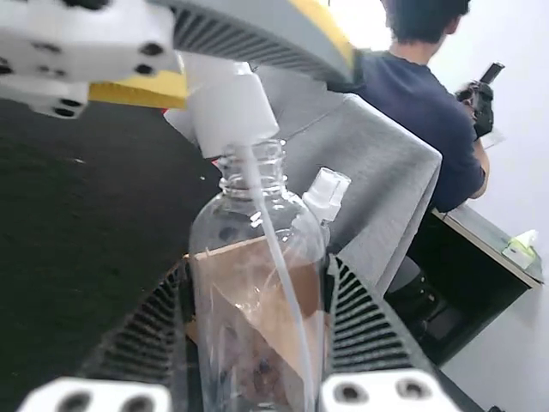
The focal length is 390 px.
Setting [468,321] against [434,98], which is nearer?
[434,98]

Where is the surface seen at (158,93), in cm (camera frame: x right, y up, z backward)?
(-3.6, 3.5, -12.8)

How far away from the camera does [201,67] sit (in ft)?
0.420

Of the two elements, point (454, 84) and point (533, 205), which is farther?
point (454, 84)

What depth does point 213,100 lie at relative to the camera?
12.4 centimetres

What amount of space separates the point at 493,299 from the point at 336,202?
1160mm

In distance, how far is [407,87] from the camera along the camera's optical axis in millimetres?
747

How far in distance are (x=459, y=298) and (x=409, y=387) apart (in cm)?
139.4

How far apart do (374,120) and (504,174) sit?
96.9 centimetres

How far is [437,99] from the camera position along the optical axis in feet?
2.407

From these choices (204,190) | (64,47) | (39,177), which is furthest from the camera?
(204,190)

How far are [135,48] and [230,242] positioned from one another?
67mm

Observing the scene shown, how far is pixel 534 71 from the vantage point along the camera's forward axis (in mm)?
1327

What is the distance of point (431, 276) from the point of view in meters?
1.333

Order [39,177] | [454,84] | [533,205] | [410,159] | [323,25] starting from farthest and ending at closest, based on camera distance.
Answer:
[454,84], [533,205], [410,159], [39,177], [323,25]

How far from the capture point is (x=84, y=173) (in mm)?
387

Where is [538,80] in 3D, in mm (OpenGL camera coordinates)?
(912, 409, -1317)

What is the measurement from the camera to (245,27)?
8.6cm

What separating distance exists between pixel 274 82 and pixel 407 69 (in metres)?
0.299

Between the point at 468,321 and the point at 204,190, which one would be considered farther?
the point at 468,321

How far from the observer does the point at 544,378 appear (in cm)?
113.9

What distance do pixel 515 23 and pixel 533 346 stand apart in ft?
3.553

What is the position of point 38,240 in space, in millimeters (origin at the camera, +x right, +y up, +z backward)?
(-169, -29, -288)
